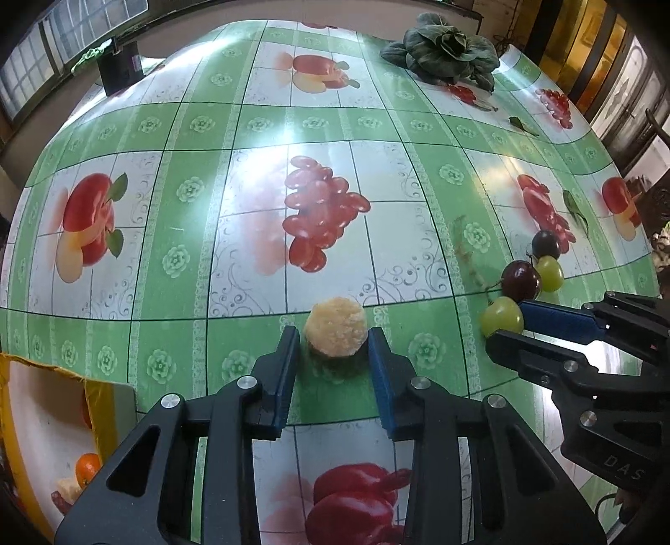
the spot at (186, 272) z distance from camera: 14.1 centimeters.
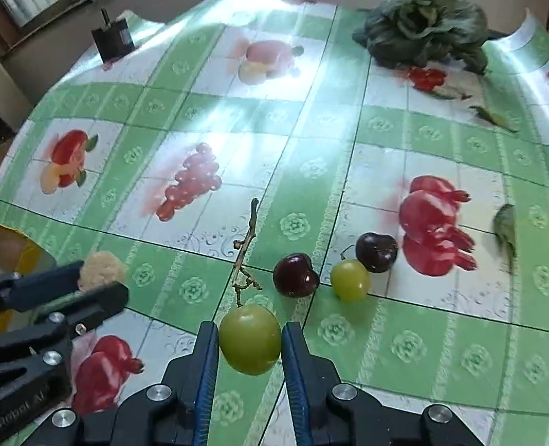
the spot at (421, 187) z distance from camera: 23.5 centimeters.
